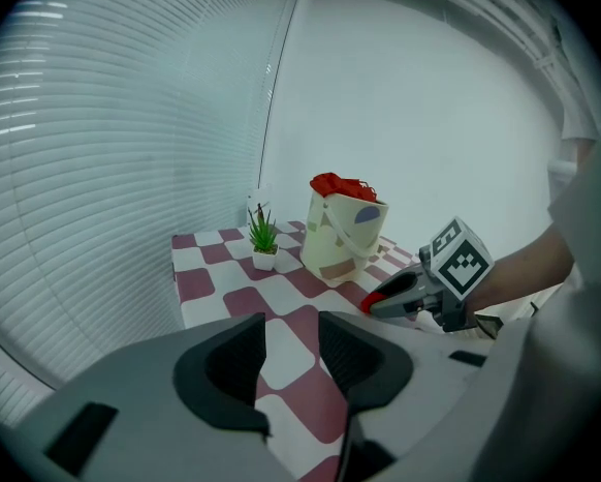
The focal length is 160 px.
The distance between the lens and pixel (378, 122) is 718 mm.
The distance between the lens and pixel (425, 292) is 179 mm.
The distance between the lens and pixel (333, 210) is 294 mm.
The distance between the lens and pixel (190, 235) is 386 mm.
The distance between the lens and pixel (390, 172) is 780 mm.
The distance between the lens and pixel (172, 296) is 415 mm.
